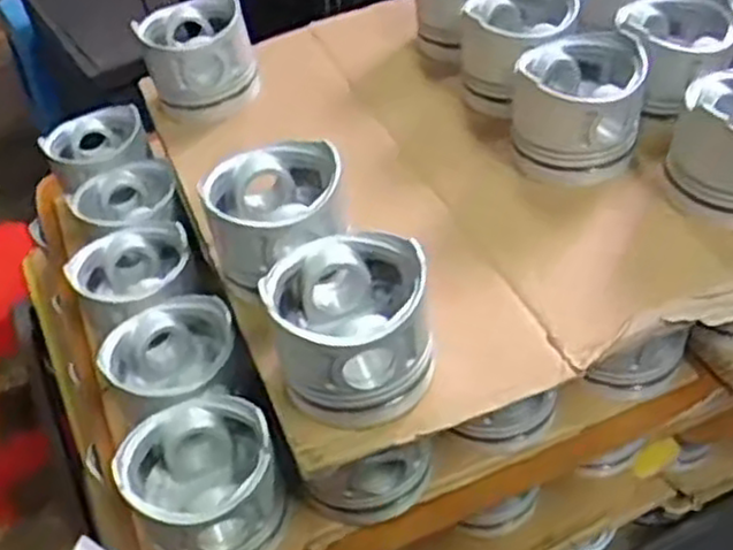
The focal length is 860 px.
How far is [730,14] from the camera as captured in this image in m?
0.789

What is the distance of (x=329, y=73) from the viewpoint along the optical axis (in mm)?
927

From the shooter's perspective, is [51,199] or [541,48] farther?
[51,199]

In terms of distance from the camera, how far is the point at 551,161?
702 millimetres

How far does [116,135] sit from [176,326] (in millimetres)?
335

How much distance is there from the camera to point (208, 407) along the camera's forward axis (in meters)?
0.611

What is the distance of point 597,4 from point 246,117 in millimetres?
361

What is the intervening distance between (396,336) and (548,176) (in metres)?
0.260

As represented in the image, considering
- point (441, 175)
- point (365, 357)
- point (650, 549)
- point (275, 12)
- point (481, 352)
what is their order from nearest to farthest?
1. point (365, 357)
2. point (481, 352)
3. point (441, 175)
4. point (650, 549)
5. point (275, 12)

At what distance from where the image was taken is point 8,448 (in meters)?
1.636

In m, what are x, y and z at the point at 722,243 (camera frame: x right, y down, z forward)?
(0.273, -0.024, 0.655)

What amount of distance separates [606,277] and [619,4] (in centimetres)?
29.2

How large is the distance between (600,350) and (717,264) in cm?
13.1

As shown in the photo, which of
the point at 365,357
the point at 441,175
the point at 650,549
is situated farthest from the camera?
the point at 650,549

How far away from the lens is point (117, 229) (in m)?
0.782

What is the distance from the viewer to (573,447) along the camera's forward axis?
65.8cm

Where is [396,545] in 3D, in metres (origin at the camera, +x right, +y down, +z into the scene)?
(0.022, 0.197, 0.615)

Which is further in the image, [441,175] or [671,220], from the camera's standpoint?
[441,175]

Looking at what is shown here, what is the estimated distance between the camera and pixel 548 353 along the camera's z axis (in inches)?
23.41

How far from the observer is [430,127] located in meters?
0.772

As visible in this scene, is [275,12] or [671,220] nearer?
[671,220]

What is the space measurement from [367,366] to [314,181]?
0.188m

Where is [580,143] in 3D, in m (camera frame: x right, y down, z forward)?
(0.171, -0.105, 0.687)
